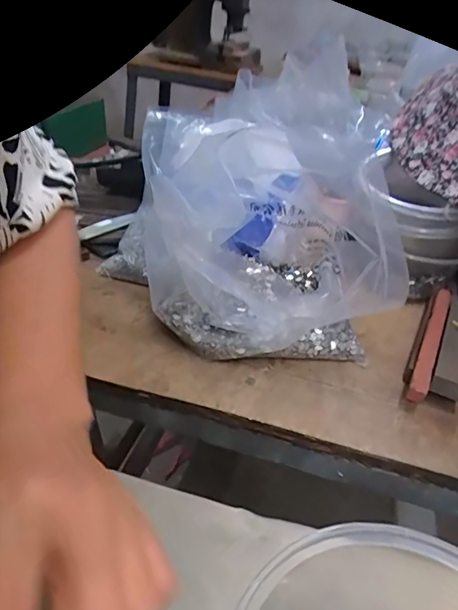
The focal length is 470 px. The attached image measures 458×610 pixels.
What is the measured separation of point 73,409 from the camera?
238 mm

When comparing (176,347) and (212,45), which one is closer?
(176,347)

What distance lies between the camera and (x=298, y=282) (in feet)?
1.335

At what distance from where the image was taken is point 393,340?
15.89 inches

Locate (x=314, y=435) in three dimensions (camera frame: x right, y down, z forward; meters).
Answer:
(0.056, 0.086, 0.308)

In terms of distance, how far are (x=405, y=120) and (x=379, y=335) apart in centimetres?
21.1

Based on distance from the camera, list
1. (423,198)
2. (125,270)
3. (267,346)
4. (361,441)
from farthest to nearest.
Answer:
1. (125,270)
2. (423,198)
3. (267,346)
4. (361,441)

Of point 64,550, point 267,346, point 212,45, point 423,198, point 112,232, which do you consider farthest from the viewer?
point 212,45

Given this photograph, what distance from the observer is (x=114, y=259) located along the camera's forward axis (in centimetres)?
43.5

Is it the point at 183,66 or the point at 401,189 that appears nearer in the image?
the point at 401,189

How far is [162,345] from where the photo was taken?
1.210ft

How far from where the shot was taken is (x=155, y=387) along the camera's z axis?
0.330m

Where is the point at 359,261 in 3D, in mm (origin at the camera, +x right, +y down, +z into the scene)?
(96, -32, 346)

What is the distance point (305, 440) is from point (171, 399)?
95mm

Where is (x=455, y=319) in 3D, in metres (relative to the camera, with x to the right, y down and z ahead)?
(0.182, 0.012, 0.376)

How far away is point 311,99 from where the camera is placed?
0.449 metres

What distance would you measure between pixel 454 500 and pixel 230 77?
1343 mm

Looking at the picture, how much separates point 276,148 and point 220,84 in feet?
3.696

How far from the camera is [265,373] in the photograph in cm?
35.1

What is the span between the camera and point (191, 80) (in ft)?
4.815

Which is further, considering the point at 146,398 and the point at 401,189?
the point at 401,189

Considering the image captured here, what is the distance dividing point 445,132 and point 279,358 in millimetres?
232

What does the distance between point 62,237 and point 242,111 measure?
9.29 inches
